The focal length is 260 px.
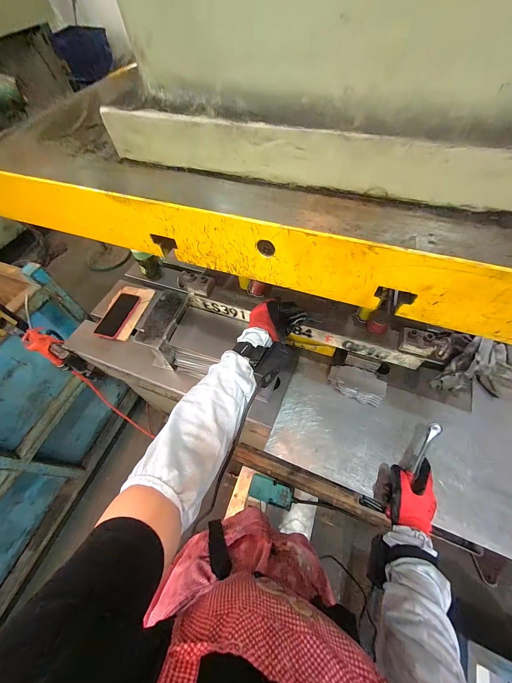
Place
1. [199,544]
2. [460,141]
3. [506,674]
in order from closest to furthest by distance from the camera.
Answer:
1. [460,141]
2. [199,544]
3. [506,674]

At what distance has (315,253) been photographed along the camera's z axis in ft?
0.92

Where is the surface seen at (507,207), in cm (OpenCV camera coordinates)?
(23.5, -12.5, 24.3)

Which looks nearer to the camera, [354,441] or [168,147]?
[168,147]

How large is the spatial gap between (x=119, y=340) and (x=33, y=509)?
3.502 feet

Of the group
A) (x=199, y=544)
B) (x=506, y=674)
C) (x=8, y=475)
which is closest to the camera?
(x=199, y=544)

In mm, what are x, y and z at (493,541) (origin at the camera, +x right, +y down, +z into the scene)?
(445, 374, 486)

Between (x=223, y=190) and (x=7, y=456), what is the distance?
1299mm

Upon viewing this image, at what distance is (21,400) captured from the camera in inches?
39.46

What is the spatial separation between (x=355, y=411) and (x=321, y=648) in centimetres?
45.3

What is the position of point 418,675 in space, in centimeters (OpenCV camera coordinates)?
(17.8, 36.6, 28.5)

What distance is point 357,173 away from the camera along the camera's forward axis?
26.7cm

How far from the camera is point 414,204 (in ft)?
0.88

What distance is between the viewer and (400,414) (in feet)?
2.05

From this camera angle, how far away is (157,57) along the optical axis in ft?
0.90

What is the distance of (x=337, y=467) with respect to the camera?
1.850 ft

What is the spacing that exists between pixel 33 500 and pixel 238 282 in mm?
1380

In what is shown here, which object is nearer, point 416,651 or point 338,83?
point 338,83

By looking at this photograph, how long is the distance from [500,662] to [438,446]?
609 millimetres

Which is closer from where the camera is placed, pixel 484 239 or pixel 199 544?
pixel 484 239

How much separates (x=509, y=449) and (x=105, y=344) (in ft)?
3.43

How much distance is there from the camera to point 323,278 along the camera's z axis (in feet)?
1.00

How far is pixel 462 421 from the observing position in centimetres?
60.2
